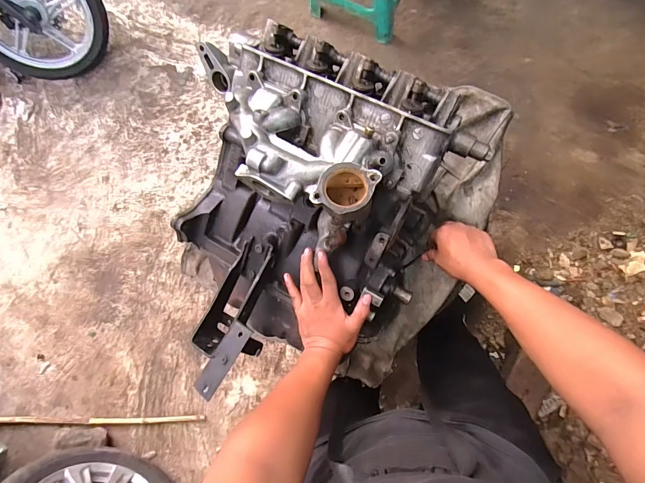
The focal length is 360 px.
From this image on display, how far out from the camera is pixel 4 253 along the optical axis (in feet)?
4.738

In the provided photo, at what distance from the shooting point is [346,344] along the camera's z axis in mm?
513

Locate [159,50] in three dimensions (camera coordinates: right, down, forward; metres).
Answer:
(-0.638, -0.748, 1.399)

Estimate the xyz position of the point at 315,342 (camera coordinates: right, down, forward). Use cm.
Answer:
(-1.0, 14.7, 51.6)

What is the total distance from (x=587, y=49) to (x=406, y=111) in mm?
1160

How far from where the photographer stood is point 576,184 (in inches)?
45.36

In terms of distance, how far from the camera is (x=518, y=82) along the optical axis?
1.180 meters

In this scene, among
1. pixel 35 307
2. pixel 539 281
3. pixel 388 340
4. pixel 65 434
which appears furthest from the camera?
pixel 35 307

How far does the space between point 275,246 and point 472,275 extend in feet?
0.958

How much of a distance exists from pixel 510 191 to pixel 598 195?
0.843ft

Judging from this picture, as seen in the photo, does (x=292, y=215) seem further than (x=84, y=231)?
No

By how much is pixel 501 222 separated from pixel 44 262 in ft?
5.600

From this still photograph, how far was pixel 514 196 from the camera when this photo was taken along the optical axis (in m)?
1.185

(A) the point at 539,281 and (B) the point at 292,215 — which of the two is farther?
(A) the point at 539,281

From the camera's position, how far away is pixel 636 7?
1.145 metres

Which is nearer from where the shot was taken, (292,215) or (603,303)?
(292,215)

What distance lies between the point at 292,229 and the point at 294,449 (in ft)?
0.971

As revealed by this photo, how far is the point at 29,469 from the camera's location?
1.099 meters

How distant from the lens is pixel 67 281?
1.395 metres

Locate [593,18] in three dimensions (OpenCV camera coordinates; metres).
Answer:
(0.881, -0.725, 1.161)

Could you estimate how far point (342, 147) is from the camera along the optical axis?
1.474 ft

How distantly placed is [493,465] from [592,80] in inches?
51.10

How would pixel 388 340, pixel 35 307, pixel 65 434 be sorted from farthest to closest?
pixel 35 307
pixel 65 434
pixel 388 340
